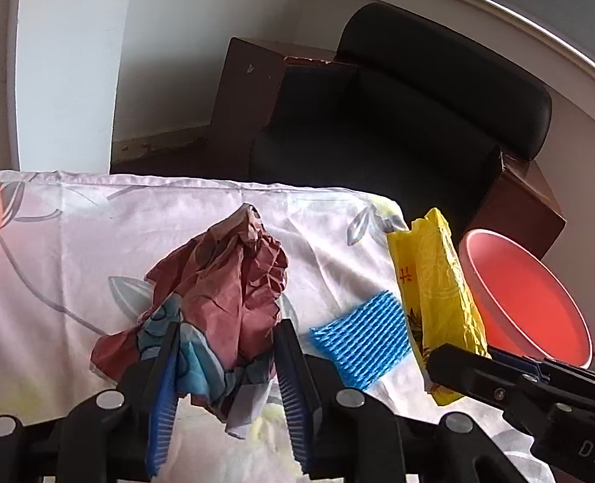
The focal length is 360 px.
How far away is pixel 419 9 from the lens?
1169 millimetres

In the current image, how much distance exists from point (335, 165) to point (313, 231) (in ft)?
1.753

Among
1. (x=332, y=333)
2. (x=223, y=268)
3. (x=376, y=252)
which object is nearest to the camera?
(x=223, y=268)

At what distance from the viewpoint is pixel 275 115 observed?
89.5 cm

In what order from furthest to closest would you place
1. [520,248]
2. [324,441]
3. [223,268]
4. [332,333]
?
[520,248], [332,333], [223,268], [324,441]

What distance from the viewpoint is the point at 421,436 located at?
0.075m

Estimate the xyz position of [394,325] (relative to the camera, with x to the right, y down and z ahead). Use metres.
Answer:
(0.079, 0.066, 0.278)

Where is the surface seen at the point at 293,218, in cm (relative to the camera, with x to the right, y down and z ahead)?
(-0.4, -2.2, 35.6)

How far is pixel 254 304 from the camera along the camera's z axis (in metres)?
0.126

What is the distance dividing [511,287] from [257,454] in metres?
0.437

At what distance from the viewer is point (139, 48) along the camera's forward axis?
0.993m

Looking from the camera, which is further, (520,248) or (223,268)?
(520,248)

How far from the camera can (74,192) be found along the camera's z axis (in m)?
0.263

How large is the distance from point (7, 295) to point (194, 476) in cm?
16.6

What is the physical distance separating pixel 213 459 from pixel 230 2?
1433 millimetres

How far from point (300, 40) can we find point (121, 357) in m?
1.775

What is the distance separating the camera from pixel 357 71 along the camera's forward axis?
116.6 centimetres

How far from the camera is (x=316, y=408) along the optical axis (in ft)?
0.262

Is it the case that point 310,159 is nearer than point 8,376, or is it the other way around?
point 8,376

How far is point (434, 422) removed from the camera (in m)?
0.232

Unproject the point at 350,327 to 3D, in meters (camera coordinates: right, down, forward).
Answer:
(0.041, 0.064, 0.267)

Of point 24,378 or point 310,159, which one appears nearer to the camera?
point 24,378

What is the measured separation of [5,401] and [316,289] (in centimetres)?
24.0
